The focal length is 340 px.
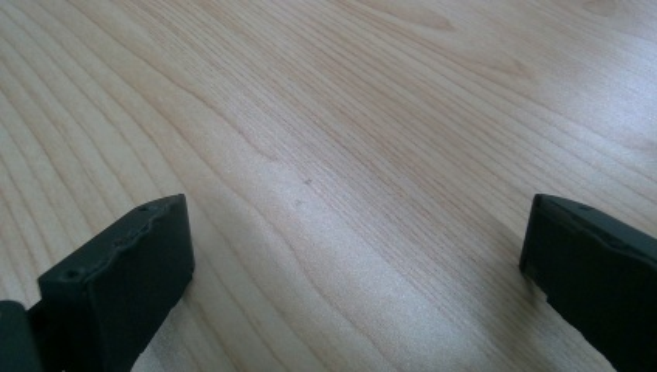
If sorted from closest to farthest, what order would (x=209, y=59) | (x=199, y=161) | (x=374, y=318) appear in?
(x=374, y=318), (x=199, y=161), (x=209, y=59)

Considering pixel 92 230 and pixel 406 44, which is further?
pixel 406 44

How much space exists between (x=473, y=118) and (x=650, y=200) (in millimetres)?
58

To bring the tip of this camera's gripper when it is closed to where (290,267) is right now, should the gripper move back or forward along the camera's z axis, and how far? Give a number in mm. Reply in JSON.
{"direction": "back", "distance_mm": 18}

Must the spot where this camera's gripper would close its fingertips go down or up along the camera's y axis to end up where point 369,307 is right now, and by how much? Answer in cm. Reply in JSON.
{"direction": "down", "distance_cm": 2.6}

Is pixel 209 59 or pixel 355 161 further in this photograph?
pixel 209 59

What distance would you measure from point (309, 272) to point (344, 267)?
0.033 ft

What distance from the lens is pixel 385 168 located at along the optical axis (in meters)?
0.109

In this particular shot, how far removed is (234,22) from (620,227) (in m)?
0.144

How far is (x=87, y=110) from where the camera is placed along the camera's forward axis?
0.393 feet

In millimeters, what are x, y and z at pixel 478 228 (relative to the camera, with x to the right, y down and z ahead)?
(45, 13, 100)

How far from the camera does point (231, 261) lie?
0.095 metres

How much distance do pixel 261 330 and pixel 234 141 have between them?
6.1 centimetres

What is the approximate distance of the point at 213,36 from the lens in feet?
0.449

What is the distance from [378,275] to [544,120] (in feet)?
0.270

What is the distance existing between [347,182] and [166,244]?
0.183 ft

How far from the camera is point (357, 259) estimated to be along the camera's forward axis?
9.6 centimetres

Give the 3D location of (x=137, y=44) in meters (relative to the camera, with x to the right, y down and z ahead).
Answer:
(-0.077, -0.057, 0.135)

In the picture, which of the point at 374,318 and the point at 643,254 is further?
the point at 374,318

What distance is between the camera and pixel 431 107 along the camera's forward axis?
0.120 meters

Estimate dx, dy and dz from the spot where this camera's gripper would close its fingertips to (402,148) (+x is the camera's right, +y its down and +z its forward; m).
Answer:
(0.016, -0.019, 0.000)

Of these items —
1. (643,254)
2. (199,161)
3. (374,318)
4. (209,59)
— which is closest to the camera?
(643,254)

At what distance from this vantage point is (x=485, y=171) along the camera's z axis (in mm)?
109

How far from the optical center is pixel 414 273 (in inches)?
3.70

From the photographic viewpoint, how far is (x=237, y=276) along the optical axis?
0.094m

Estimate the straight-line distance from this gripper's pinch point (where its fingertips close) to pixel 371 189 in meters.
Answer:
0.010

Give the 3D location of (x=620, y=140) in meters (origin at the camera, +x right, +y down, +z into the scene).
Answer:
(0.100, -0.016, 0.114)
